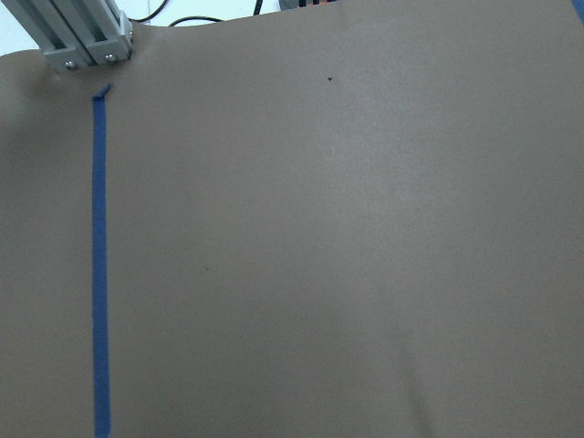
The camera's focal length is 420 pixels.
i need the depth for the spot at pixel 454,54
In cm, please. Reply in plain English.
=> The distance from the camera to the spot at pixel 454,54 is 33.9 cm.
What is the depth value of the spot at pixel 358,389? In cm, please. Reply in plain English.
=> Looking through the camera, the spot at pixel 358,389 is about 25.7 cm away.
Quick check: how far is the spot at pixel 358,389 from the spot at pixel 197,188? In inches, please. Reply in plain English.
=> The spot at pixel 197,188 lies at a distance from the spot at pixel 358,389 of about 6.9 in.
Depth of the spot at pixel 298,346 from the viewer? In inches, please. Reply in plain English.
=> The camera is separated from the spot at pixel 298,346 by 10.5 in.
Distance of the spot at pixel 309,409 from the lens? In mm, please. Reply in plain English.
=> Seen from the camera, the spot at pixel 309,409 lies at a depth of 254 mm.
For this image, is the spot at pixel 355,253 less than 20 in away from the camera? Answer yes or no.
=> Yes.
